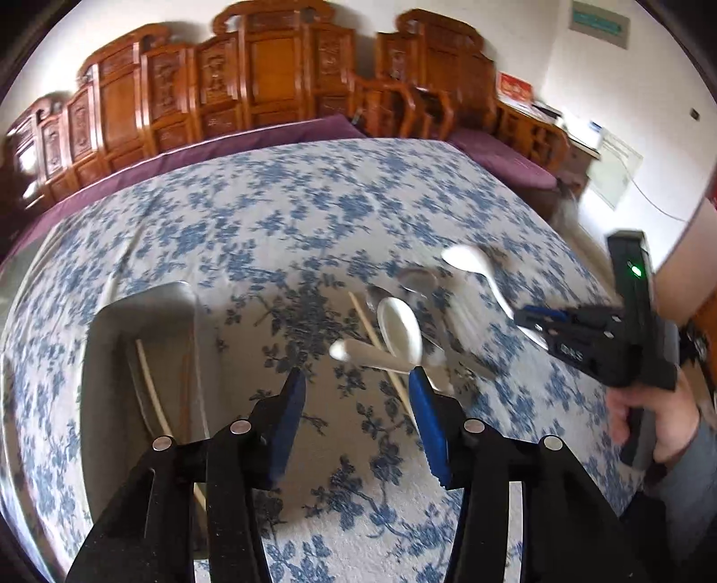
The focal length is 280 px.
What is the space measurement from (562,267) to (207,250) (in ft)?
1.649

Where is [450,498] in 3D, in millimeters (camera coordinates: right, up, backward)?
(68, -143, -160)

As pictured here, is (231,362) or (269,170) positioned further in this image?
(269,170)

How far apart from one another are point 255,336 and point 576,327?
28.0 cm

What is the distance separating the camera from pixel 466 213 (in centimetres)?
38.8

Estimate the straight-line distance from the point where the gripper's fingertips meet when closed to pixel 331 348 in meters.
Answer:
0.096

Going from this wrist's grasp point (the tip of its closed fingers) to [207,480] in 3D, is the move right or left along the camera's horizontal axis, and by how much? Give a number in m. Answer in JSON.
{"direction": "left", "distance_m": 0.038}

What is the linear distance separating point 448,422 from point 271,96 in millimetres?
1243

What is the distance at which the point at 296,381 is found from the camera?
0.353 feet

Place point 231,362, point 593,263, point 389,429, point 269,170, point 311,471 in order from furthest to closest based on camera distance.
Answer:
point 593,263, point 269,170, point 231,362, point 389,429, point 311,471

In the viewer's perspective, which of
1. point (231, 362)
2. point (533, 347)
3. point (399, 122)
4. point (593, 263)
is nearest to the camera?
point (231, 362)

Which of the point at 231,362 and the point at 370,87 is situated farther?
the point at 370,87

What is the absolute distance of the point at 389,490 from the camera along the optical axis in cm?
16.4

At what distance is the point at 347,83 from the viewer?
90.3 centimetres

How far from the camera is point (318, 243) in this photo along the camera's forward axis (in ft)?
1.025

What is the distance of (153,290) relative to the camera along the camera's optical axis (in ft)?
0.628

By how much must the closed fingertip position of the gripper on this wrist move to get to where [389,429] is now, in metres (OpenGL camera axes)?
(0.024, -0.060, -0.063)

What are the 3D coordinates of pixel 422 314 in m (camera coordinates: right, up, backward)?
(0.062, -0.009, -0.262)

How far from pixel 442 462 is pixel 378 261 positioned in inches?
9.88

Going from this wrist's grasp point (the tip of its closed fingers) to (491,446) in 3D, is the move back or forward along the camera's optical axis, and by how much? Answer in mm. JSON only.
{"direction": "back", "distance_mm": 63}

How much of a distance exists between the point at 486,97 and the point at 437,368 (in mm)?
1590

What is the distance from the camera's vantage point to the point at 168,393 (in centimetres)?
18.8

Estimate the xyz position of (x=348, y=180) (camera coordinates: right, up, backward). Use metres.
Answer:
(-0.015, 0.203, -0.415)

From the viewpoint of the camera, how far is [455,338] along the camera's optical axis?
0.816 ft

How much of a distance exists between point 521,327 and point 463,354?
0.073m

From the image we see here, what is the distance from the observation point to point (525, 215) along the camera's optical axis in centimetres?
41.9
